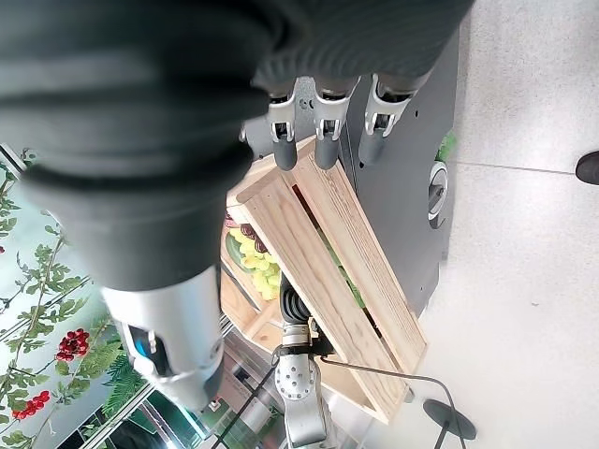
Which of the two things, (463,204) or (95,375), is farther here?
(95,375)

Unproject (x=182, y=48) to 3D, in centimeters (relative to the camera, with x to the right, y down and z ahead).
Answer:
(-1.6, -3.0, 4.6)

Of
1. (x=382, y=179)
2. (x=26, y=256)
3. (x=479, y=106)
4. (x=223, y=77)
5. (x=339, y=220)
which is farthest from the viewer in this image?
(x=26, y=256)

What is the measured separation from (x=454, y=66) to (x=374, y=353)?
0.50 meters

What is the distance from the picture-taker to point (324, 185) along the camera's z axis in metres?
0.30

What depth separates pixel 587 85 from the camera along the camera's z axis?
48.5 centimetres

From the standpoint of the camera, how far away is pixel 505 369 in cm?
99.9

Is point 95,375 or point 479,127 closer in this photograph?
point 479,127

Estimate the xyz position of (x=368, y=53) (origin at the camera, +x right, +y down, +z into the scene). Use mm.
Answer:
(21, -46, 73)

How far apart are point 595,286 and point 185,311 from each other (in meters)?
0.94

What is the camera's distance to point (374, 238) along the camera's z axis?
1.180ft

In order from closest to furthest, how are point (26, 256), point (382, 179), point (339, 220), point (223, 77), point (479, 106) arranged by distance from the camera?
point (223, 77), point (339, 220), point (382, 179), point (479, 106), point (26, 256)

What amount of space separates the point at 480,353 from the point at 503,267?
42.7 centimetres

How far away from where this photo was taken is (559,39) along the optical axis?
0.48 metres

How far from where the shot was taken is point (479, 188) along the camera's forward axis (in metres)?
0.69

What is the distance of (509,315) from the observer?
2.823ft

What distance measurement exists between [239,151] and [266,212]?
203 mm

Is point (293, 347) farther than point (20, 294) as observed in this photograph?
No

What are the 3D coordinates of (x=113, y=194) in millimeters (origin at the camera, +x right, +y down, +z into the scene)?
(-31, -8, 53)

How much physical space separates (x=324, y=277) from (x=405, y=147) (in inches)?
10.67

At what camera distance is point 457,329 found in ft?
3.40

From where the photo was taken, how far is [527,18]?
48.7 cm

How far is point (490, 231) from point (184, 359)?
0.86 metres
